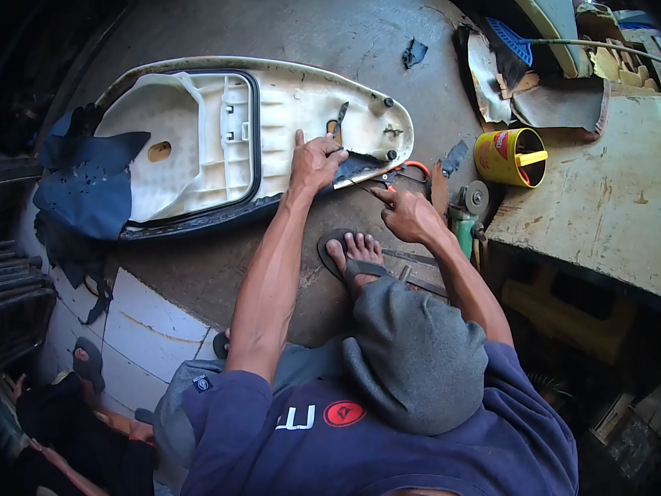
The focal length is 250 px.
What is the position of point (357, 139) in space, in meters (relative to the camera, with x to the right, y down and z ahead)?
(0.054, -0.220, 0.478)

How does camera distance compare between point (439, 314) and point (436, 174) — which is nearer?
point (439, 314)

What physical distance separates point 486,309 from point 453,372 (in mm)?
186

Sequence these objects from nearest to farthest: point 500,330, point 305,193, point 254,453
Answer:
point 254,453, point 500,330, point 305,193

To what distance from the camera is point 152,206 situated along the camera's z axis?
1.322 feet

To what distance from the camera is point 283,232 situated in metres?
0.358

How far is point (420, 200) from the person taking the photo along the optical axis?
36.5 centimetres

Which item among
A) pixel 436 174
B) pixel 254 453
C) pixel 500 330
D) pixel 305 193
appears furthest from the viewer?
pixel 436 174

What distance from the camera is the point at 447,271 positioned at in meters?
0.336

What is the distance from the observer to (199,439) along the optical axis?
18.0cm

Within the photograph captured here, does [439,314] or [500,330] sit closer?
[439,314]

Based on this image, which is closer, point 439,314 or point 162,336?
point 439,314

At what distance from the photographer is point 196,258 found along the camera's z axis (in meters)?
0.528

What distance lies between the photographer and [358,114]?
472 mm

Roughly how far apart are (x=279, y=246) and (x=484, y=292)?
0.985 ft

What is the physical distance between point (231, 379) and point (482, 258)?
2.168 feet

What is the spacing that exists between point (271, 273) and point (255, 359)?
11.4 cm

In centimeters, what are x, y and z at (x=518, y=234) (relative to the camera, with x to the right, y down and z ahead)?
(43.6, -3.5, 47.1)

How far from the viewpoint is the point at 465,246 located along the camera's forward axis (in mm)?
569

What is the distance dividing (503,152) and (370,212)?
0.366m

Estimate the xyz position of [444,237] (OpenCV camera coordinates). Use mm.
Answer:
(160, -16, 331)

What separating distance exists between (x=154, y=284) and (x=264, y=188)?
1.219ft

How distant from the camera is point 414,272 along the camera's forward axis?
0.621 m
